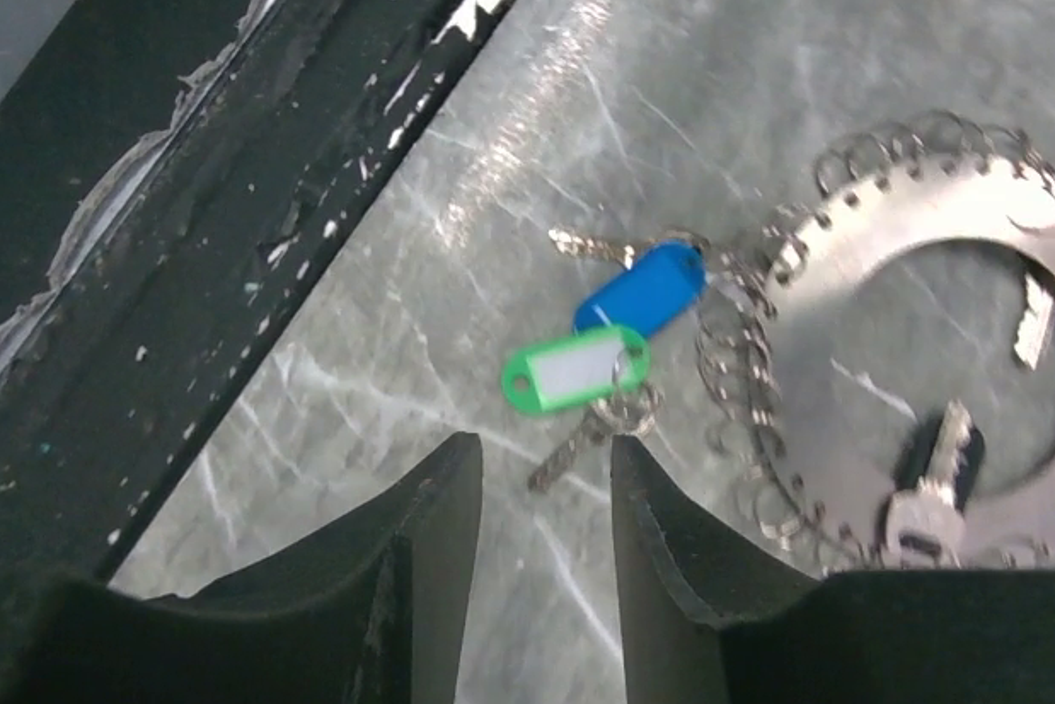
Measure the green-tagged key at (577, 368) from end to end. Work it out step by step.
Real span ≈ 4.9 cm
Opposite edges: (503, 389), (648, 350)
Apparent span = √((648 - 503)² + (389 - 350)²) = 150 px
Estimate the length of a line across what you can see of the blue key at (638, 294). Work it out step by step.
Real span ≈ 2.2 cm
Opposite edges: (622, 273), (664, 327)
Apparent span = √((664 - 622)² + (327 - 273)²) = 68 px
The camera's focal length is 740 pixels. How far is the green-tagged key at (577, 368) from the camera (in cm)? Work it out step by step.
Distance = focal length × real span / apparent span = 740 × 4.9 / 150 = 24.2 cm
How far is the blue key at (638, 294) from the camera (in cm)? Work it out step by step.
Distance = focal length × real span / apparent span = 740 × 2.2 / 68 = 23.9 cm
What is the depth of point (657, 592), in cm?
7.3
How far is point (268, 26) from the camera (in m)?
0.248
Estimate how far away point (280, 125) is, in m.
0.247
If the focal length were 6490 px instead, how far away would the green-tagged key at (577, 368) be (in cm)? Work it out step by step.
Distance = focal length × real span / apparent span = 6490 × 4.9 / 150 = 212.0 cm
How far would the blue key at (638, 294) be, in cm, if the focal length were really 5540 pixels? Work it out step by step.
Distance = focal length × real span / apparent span = 5540 × 2.2 / 68 = 179.2 cm
